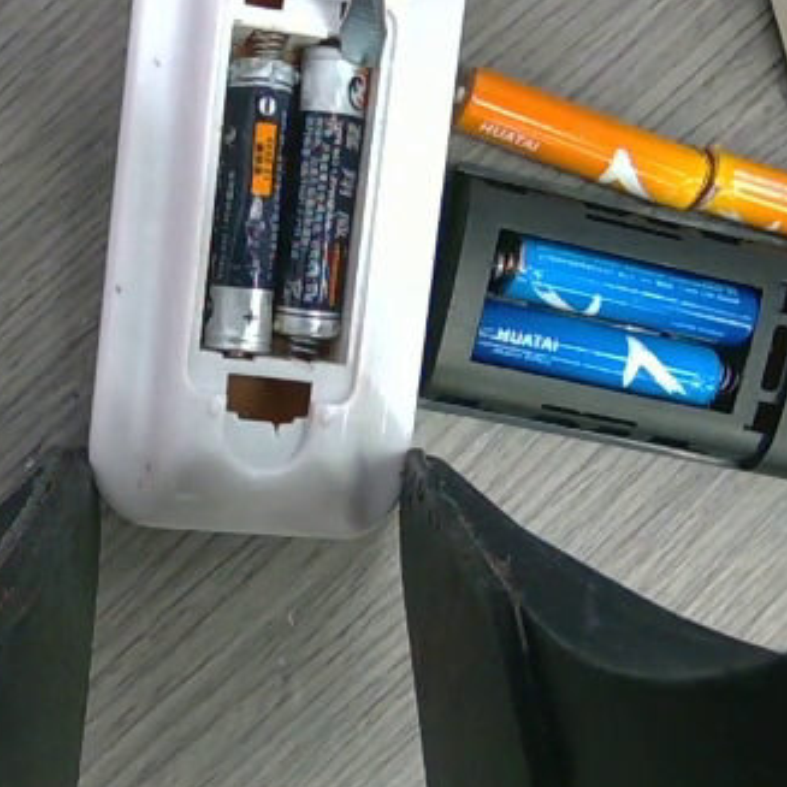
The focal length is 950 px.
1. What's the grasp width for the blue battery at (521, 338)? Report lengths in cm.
1.0 cm
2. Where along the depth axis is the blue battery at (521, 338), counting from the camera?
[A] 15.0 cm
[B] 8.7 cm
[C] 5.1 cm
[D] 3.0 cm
[A] 15.0 cm
